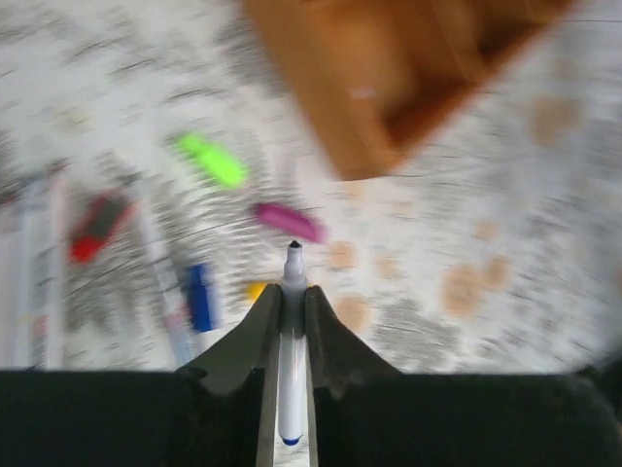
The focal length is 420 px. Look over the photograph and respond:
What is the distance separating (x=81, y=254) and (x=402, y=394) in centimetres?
18.2

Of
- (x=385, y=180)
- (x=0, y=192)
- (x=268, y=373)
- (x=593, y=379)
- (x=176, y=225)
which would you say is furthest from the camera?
(x=593, y=379)

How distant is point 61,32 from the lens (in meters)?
0.177

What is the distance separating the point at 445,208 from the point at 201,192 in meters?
0.176

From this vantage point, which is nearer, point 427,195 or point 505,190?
point 427,195

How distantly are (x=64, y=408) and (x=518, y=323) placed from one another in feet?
1.249

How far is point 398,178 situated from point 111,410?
10.34 inches

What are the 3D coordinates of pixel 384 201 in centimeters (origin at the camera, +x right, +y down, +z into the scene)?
(4.7, -2.0, 27.3)

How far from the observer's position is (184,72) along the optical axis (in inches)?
8.05

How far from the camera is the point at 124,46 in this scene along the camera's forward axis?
19.0 centimetres

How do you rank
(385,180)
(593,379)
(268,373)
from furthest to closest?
(593,379)
(385,180)
(268,373)

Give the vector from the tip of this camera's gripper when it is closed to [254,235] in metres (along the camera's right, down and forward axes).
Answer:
(-0.025, -0.020, 0.079)

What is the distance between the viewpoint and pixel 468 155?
1.020 ft

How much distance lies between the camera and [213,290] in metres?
0.215

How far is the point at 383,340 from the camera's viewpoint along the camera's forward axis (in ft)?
0.915

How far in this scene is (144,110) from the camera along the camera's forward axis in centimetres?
19.6

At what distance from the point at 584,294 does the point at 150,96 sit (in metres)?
0.415

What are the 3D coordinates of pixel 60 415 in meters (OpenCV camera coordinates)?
(-0.019, 0.014, 0.031)

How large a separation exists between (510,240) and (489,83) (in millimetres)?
146

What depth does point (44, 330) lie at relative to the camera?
172 millimetres

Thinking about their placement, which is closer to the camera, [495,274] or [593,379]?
[495,274]

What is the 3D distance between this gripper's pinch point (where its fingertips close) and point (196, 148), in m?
0.094

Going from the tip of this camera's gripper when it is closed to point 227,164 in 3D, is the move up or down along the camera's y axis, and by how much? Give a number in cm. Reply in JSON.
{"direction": "up", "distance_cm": 5.5}

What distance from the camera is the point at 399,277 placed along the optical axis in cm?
28.3

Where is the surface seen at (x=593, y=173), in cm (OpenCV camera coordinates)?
(26.7, -5.6, 39.9)

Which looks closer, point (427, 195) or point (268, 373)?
point (268, 373)

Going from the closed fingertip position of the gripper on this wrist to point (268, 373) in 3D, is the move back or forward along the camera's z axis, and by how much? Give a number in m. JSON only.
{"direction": "back", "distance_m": 0.077}
